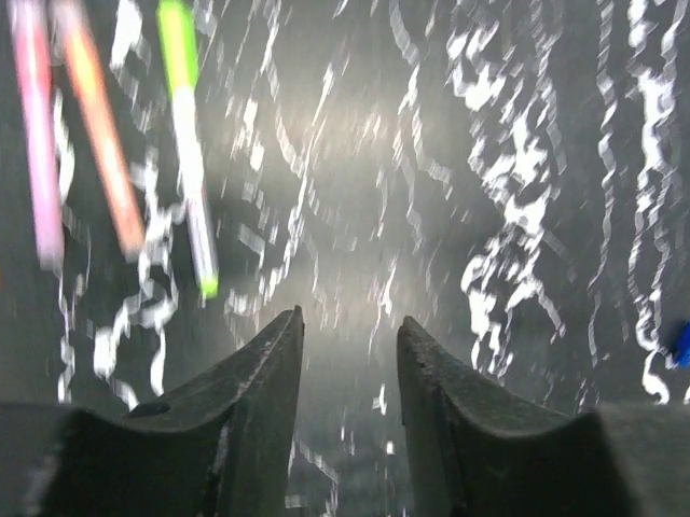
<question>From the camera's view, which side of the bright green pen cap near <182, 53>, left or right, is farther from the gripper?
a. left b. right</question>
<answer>a</answer>
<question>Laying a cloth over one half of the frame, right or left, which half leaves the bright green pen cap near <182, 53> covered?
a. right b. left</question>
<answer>b</answer>
